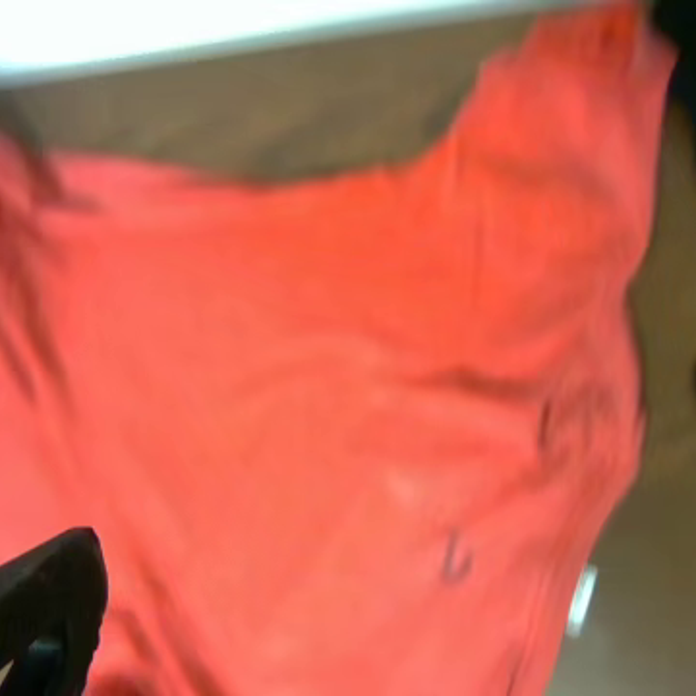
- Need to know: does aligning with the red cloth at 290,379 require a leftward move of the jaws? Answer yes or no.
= Yes
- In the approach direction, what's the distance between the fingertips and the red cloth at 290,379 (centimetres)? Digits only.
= 34.1
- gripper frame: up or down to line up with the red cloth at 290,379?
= down
